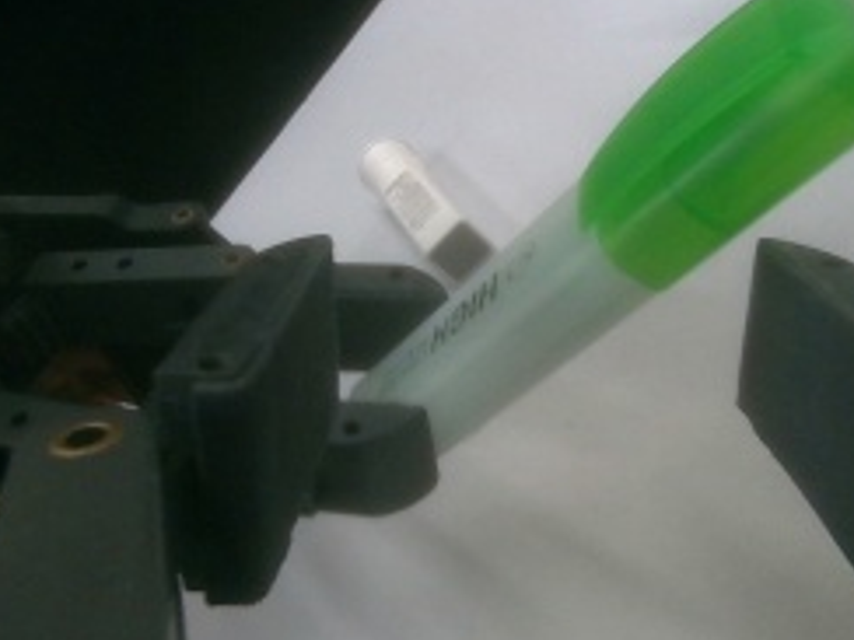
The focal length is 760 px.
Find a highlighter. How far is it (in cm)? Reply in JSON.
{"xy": [796, 78], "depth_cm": 8.6}
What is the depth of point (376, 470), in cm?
12.6
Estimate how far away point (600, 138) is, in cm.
26.8
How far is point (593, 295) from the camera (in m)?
0.109
